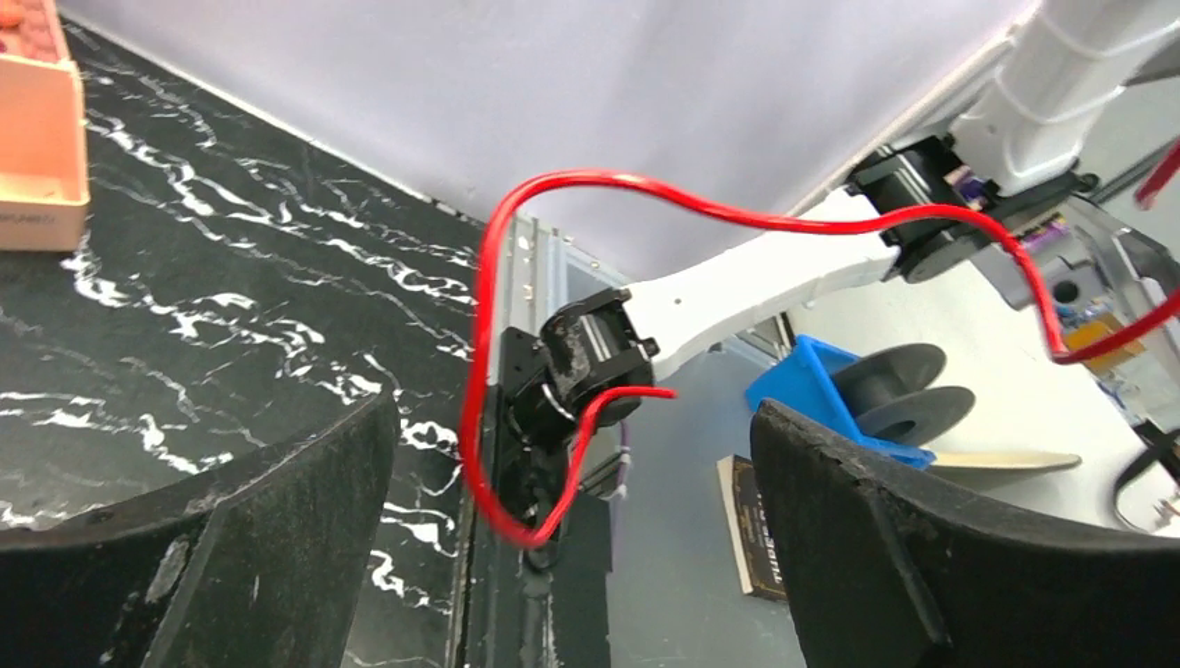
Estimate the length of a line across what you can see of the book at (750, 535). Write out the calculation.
True size ~ 14.6 cm
Edges: (731, 455), (765, 597)
Size in pixels = sqrt((765 - 731)**2 + (597 - 455)**2) = 146 px
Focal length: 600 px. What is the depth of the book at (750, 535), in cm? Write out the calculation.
Depth = focal length * true size / size in pixels = 600 * 14.6 / 146 = 60.0 cm
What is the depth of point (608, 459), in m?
0.562
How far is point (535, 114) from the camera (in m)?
0.617
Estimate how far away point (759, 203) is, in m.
0.723
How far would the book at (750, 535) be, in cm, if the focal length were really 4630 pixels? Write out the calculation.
Depth = focal length * true size / size in pixels = 4630 * 14.6 / 146 = 463.0 cm
